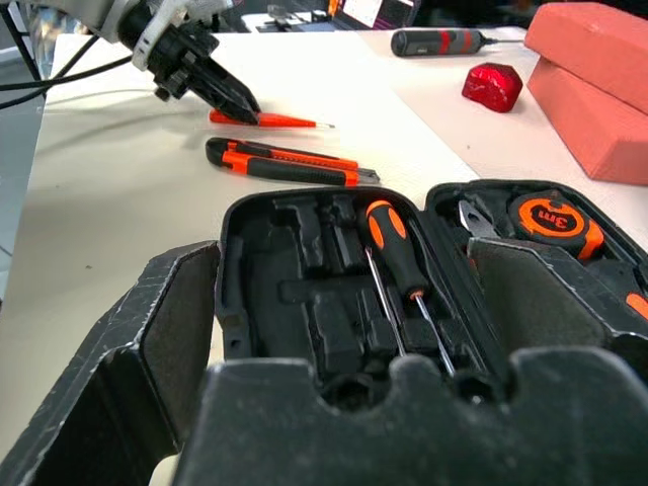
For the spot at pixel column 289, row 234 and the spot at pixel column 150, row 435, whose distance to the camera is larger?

Probably the spot at pixel column 289, row 234.

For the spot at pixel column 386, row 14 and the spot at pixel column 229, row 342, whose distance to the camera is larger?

Probably the spot at pixel column 386, row 14.

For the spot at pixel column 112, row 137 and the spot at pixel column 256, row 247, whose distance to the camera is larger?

Probably the spot at pixel column 112, row 137.

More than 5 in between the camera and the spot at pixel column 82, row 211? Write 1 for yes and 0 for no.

1

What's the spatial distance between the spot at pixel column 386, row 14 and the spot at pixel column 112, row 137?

That's roughly 28.3 in.

